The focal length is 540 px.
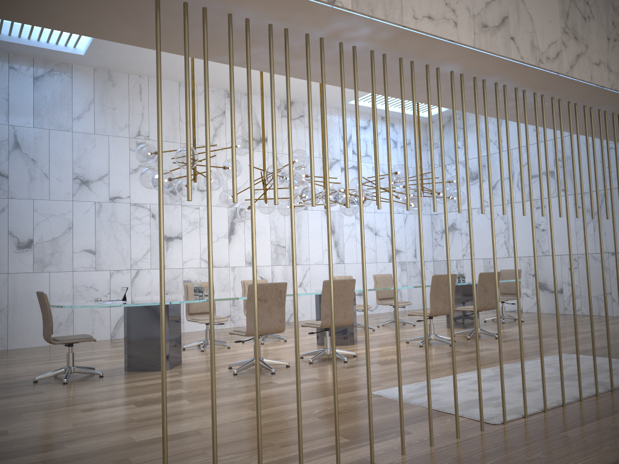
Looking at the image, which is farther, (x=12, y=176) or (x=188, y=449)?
(x=12, y=176)

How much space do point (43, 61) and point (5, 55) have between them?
59 centimetres

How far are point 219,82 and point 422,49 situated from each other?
8.11 meters

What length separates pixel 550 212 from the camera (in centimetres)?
422

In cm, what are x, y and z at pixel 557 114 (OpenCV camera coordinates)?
(234, -111, 507)

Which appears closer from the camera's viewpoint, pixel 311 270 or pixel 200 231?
pixel 200 231

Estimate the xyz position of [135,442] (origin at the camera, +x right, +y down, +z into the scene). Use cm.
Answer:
(-117, 142, 361)

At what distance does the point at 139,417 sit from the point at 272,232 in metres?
7.61

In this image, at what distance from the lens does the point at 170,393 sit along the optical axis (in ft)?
16.6

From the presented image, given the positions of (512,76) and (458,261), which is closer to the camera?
(512,76)

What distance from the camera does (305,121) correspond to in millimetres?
12447

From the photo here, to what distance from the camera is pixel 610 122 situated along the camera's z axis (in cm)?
545

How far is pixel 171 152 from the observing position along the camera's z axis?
10.6 metres

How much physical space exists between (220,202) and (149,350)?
242 centimetres

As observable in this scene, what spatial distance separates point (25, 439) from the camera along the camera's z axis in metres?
3.77

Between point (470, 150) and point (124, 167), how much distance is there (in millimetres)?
8255

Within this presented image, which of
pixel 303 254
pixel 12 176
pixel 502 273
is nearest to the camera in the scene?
pixel 12 176

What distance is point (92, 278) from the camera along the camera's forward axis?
9.58 m

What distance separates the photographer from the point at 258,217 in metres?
11.6

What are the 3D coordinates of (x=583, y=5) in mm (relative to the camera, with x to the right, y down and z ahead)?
(2162, -1790, 4227)

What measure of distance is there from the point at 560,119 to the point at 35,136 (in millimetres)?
8380

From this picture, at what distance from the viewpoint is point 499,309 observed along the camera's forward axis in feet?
12.4

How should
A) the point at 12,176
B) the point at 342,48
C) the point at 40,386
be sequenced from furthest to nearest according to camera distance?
1. the point at 12,176
2. the point at 40,386
3. the point at 342,48
